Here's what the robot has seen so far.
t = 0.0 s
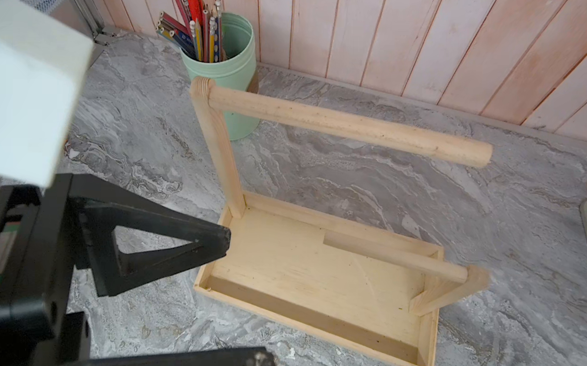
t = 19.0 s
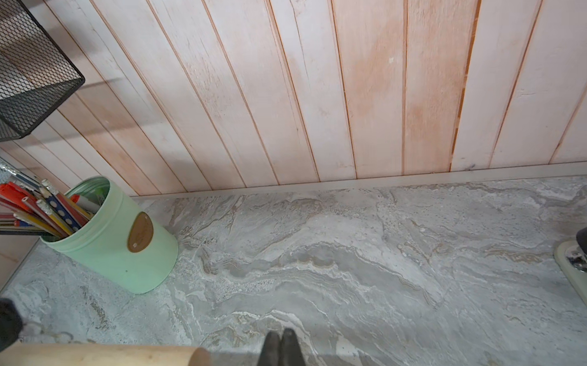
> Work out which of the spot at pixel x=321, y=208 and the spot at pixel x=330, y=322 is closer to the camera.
the spot at pixel x=330, y=322
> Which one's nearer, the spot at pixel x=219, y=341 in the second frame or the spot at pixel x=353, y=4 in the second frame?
the spot at pixel x=353, y=4 in the second frame
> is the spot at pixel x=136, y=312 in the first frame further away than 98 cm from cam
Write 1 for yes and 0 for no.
0
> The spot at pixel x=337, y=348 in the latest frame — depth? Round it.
31 cm
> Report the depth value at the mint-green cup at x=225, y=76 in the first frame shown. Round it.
43 cm
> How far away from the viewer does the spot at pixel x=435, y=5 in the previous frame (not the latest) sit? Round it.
49 cm
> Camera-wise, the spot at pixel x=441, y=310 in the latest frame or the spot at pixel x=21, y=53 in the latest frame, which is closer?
the spot at pixel x=441, y=310 in the latest frame
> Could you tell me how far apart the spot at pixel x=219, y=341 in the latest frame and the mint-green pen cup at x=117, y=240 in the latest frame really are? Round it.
19 cm
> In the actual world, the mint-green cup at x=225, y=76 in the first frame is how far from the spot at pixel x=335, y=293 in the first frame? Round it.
32 cm
